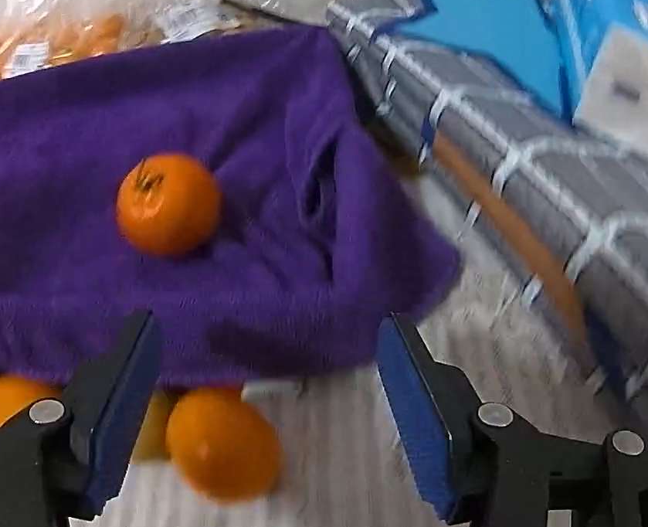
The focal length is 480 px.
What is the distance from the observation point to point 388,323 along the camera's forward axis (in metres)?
0.115

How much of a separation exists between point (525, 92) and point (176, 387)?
0.659ft

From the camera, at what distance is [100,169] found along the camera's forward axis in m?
0.242

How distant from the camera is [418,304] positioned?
0.173m

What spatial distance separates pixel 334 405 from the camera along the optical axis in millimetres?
156

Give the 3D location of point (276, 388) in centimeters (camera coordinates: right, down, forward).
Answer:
(-1.6, 4.3, 16.1)

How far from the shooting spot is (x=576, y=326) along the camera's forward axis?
145mm

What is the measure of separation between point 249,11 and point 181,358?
26.0cm

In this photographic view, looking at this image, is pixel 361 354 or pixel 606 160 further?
pixel 606 160

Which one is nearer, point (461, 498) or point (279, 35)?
point (461, 498)

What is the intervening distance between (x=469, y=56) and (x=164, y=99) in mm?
190

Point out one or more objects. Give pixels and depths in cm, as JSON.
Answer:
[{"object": "tangerine", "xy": [168, 203], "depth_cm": 17.2}, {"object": "orange fruit", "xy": [225, 443], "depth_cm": 12.2}, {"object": "blue tissue pack", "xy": [646, 75], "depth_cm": 16.3}]

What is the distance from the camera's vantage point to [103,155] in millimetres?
250

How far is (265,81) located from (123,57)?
0.347 feet

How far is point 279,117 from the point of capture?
0.820 ft

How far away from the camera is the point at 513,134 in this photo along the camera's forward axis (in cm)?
16.4

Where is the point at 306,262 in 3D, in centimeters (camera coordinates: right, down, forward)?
(-0.7, 0.0, 18.0)

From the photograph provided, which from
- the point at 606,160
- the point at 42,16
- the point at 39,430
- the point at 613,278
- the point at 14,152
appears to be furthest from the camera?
the point at 42,16
